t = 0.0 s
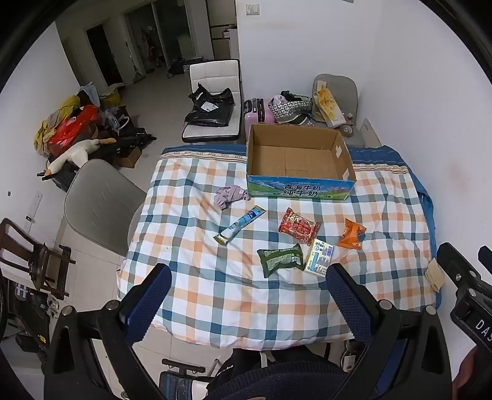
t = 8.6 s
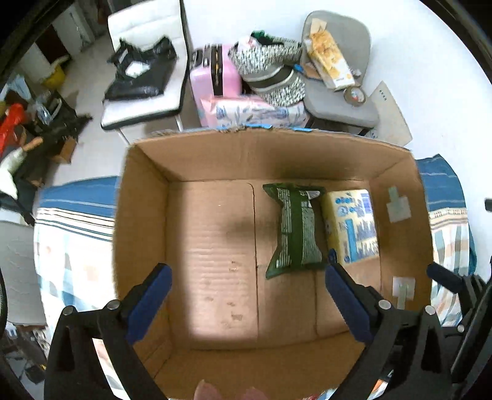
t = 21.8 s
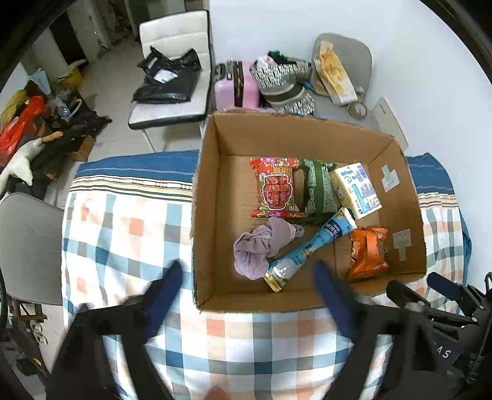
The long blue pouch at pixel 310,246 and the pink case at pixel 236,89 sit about 85.1 centimeters from each other.
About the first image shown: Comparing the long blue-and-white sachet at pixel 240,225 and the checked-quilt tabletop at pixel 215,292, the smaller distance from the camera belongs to the checked-quilt tabletop.
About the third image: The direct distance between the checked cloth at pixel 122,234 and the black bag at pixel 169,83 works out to 88.6 centimeters.
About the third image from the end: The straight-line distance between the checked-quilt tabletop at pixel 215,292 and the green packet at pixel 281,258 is 20.2 centimeters.
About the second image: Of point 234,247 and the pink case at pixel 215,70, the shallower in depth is point 234,247.
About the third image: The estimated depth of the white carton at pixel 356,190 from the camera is 28.1 centimeters.
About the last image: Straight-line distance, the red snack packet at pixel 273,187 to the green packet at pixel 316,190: 6.9 centimeters.
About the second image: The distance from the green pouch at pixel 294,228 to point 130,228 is 17.0 centimeters.
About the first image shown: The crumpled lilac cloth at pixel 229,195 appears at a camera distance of 60.6 centimeters.
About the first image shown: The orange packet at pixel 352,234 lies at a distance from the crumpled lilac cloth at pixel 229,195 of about 40.2 centimeters.
